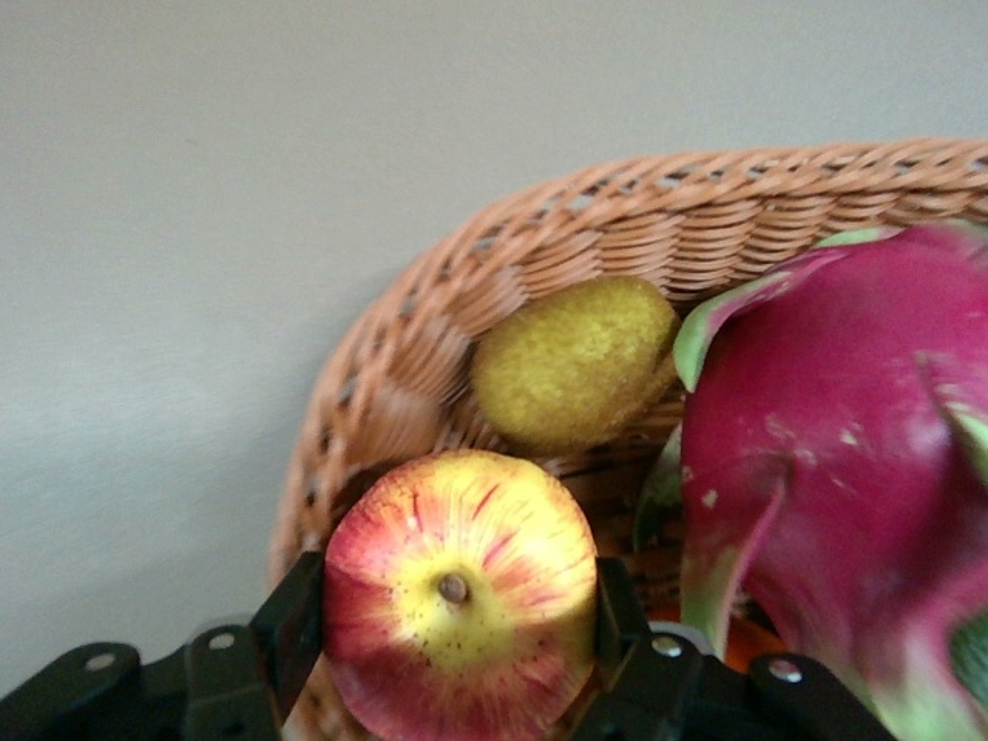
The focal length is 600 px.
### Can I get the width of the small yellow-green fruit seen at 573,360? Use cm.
Maybe 6.4 centimetres.

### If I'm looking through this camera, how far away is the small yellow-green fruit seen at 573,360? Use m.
Looks like 0.168 metres.

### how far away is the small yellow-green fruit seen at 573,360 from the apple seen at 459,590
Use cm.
7.0 centimetres

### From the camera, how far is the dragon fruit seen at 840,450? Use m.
The dragon fruit seen at 840,450 sits about 0.143 metres away.

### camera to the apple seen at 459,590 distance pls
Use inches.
Approximately 5.2 inches.

